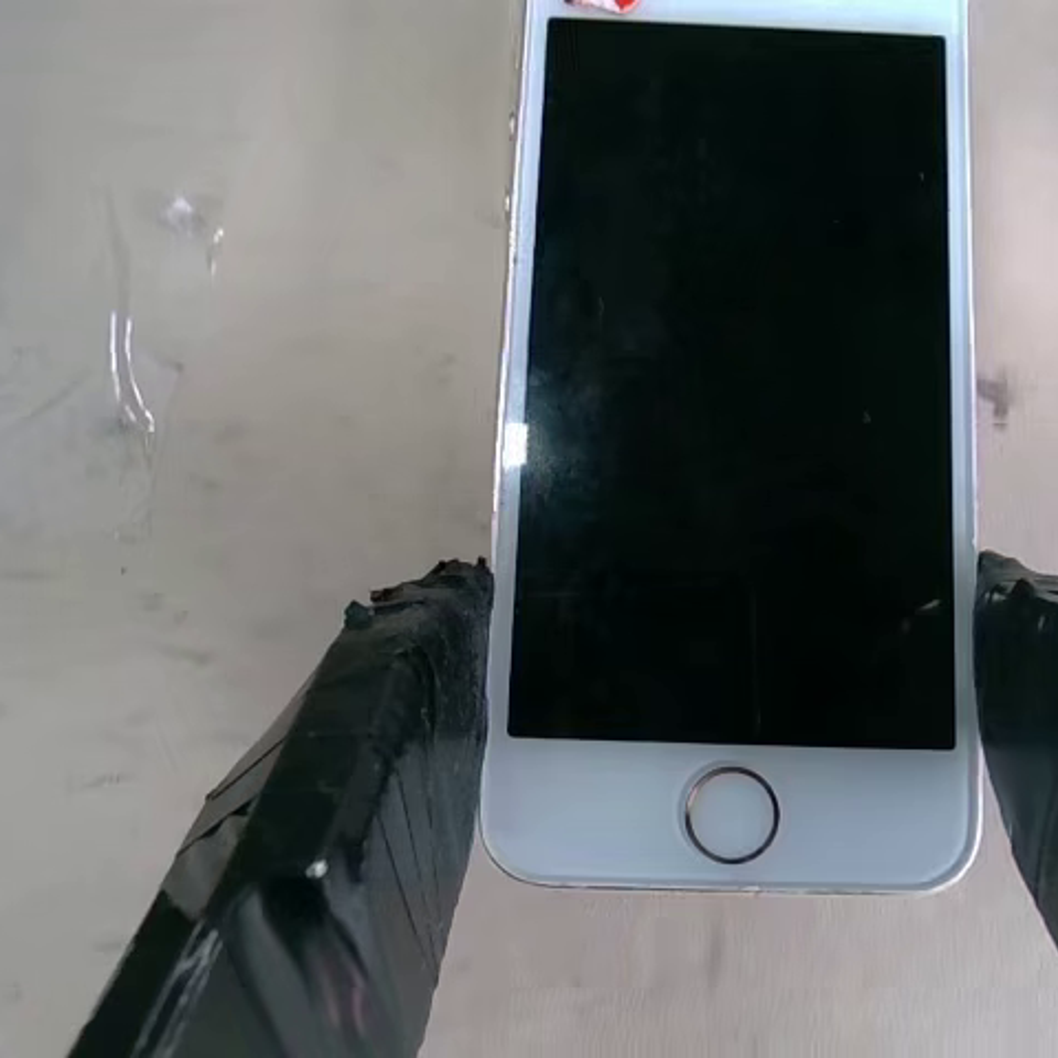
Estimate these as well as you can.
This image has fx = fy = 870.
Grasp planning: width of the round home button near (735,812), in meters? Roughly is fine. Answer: 0.01 m
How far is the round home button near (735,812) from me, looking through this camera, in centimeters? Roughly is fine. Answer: 9 cm
